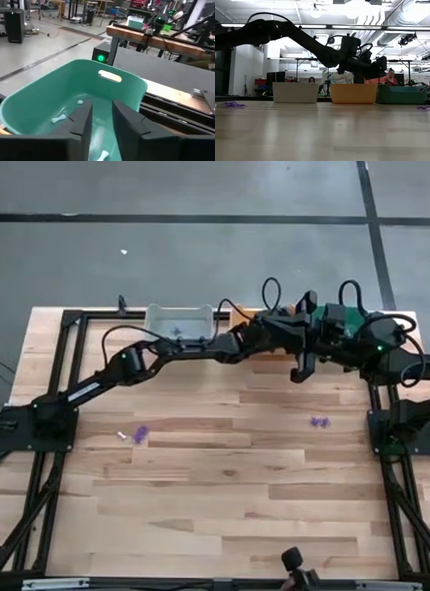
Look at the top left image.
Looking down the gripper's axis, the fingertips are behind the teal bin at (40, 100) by 8.8 centimetres.
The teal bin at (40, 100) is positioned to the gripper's left.
